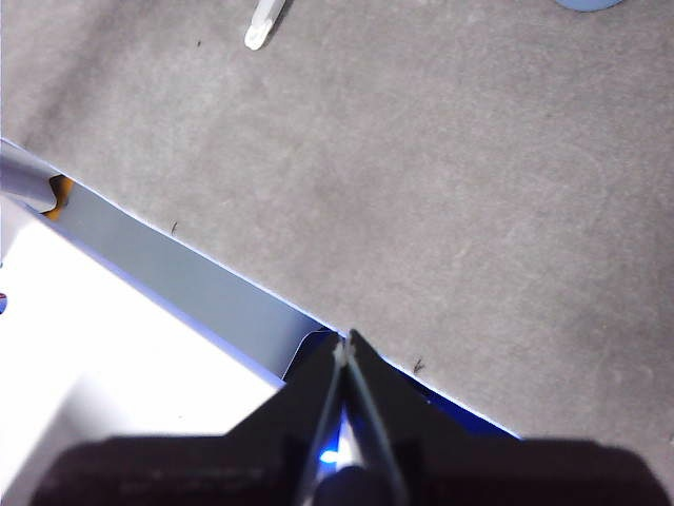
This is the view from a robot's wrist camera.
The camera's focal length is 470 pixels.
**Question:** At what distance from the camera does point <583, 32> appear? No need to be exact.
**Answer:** approx. 28 cm

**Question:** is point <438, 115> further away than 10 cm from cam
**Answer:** yes

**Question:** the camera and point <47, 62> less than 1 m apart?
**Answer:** yes

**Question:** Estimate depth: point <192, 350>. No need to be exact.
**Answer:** approx. 35 cm

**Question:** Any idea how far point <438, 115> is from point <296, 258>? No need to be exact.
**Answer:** approx. 13 cm

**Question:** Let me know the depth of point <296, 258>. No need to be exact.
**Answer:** approx. 33 cm

